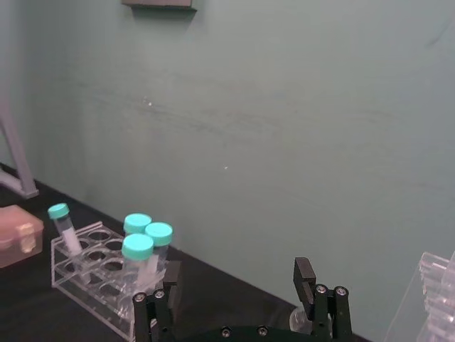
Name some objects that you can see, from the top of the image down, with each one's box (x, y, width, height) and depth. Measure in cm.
1. grey metal stand: [0, 98, 38, 100]; 59.0 cm
2. tube with teal cap: [48, 203, 42, 81]; 34.8 cm
3. pink plastic box: [0, 205, 43, 63]; 41.1 cm
4. tube with teal cap: [124, 213, 28, 23]; 35.2 cm
5. tube with teal cap: [145, 222, 28, 54]; 34.2 cm
6. tube with teal cap: [118, 234, 36, 86]; 30.5 cm

